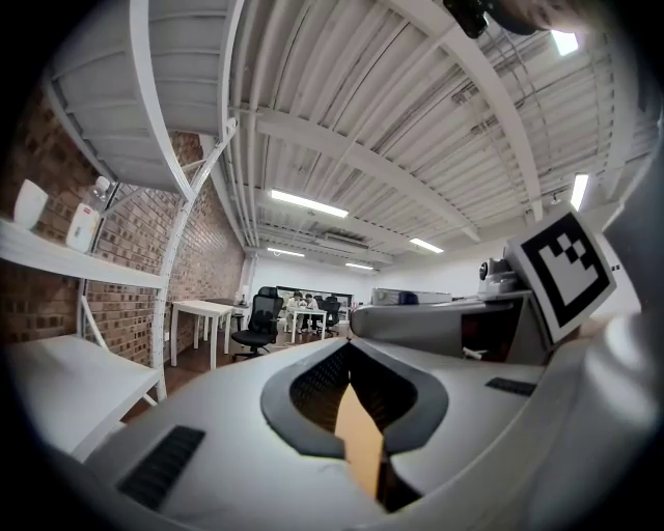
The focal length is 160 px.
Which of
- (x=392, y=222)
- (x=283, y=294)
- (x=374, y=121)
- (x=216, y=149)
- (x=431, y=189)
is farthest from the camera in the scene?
(x=283, y=294)

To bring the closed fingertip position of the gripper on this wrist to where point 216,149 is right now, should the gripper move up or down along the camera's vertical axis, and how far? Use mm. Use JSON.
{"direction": "up", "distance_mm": 656}

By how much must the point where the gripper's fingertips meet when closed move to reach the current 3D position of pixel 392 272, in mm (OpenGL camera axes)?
(1636, -237, -4824)

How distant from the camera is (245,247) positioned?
388.6cm

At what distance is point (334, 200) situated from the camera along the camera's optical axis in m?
2.756

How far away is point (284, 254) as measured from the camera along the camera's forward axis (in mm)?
4203

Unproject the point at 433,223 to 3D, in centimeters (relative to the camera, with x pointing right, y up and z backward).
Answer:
(201.0, 88.0, -312.3)

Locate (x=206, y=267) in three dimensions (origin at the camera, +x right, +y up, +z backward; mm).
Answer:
(-2078, -58, -1977)

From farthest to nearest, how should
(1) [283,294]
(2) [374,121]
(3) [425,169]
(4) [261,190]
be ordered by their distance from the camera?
(1) [283,294], (4) [261,190], (3) [425,169], (2) [374,121]

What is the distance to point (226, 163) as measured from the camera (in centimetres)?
160.0

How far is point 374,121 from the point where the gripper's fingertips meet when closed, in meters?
1.976

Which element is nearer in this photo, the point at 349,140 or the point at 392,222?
the point at 349,140

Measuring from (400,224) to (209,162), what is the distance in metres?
3.452

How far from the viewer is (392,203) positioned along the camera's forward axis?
8.775 feet

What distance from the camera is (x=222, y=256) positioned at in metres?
2.584

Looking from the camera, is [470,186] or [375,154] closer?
[375,154]

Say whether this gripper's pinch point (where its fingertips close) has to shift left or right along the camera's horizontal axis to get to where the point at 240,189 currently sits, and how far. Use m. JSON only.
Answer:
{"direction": "left", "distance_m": 1.444}

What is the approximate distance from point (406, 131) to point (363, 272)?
3859 mm

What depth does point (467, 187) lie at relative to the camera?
6.385 ft

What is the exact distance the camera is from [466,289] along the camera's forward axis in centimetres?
315.1

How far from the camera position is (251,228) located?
3262mm

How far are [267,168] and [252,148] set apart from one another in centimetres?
75.9

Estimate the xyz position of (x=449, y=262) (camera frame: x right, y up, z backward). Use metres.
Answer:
(2.832, 0.010, -3.654)

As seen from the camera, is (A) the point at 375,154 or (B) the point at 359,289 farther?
(B) the point at 359,289

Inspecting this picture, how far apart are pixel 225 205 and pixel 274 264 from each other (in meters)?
2.173

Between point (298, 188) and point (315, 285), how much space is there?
2.731 metres

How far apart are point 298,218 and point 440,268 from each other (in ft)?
12.692
